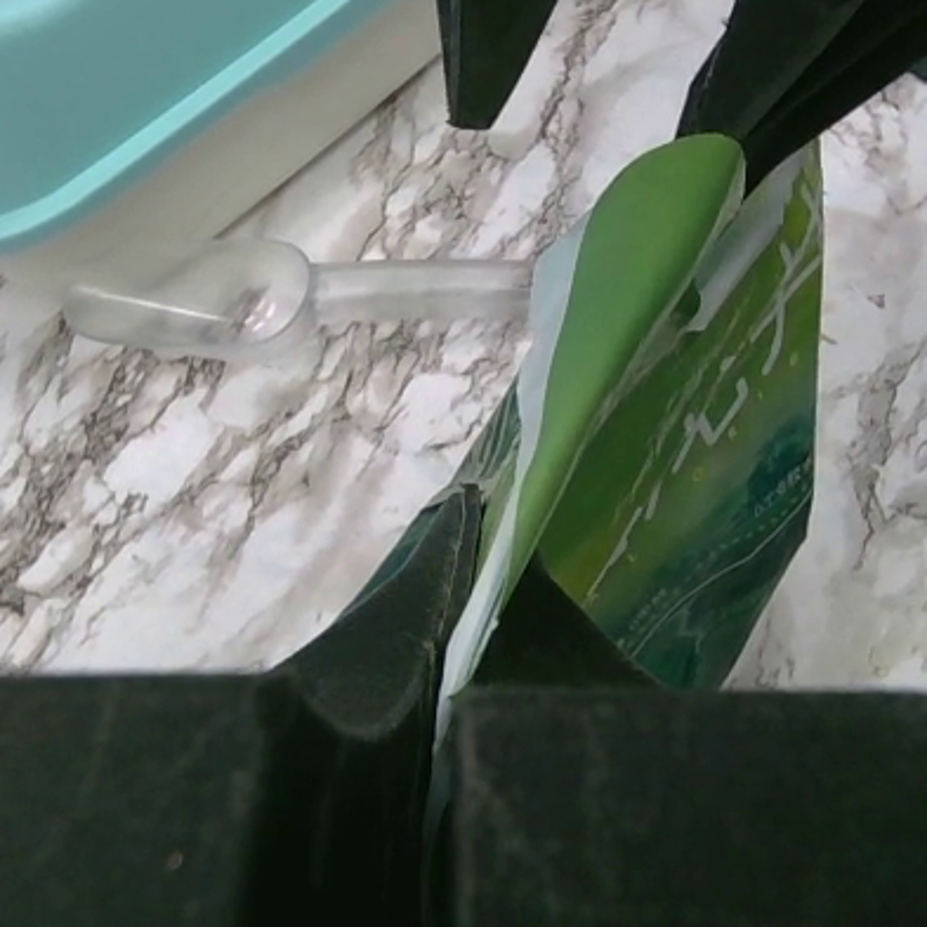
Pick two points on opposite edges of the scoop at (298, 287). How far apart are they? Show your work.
Real span ≈ 4.6 cm
Endpoints: (298, 248), (298, 345)
Span in pixels = 345 - 248 = 97 px
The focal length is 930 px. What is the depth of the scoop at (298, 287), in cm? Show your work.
Depth = focal length × real span / span in pixels = 930 × 4.6 / 97 = 44.1 cm
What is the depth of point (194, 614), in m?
0.409
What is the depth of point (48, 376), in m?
0.476
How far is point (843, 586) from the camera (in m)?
0.371
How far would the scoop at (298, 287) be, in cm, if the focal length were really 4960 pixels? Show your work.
Depth = focal length × real span / span in pixels = 4960 × 4.6 / 97 = 235.2 cm
